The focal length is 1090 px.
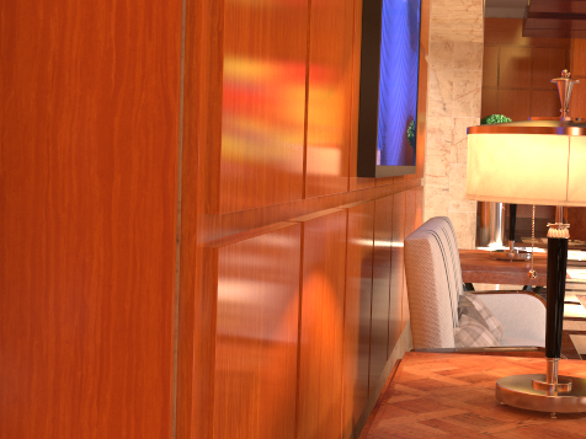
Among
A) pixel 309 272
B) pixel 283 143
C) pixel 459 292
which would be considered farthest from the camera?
pixel 459 292

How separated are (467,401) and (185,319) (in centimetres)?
117

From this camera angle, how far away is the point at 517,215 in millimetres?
20404

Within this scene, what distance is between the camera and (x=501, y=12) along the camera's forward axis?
20306mm

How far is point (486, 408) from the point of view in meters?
2.55

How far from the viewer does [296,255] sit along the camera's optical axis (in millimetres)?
2380

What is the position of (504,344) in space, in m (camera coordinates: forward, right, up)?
(4.69, 0.92, -0.55)

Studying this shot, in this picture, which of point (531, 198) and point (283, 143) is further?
point (531, 198)

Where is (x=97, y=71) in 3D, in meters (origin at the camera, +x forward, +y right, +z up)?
(1.63, -0.28, 0.22)

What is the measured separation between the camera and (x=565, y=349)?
22.9 feet

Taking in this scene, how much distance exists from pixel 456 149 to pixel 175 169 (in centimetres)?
1233

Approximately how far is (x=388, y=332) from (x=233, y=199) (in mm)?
3189

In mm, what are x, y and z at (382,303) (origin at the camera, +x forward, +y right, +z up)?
(4492, 369, -346)

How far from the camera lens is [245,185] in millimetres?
1858

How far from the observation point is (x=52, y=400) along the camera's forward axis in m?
1.67

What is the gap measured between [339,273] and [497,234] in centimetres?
1304

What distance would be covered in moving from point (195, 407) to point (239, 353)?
8.1 inches

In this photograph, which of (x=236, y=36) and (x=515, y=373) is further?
(x=515, y=373)

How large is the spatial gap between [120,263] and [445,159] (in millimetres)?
12329

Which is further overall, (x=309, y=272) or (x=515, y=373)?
(x=515, y=373)

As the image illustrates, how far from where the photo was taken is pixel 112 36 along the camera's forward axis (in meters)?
1.62

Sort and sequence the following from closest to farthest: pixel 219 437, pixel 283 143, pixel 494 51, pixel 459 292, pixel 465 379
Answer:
pixel 219 437
pixel 283 143
pixel 465 379
pixel 459 292
pixel 494 51

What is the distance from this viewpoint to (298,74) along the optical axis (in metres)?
2.32
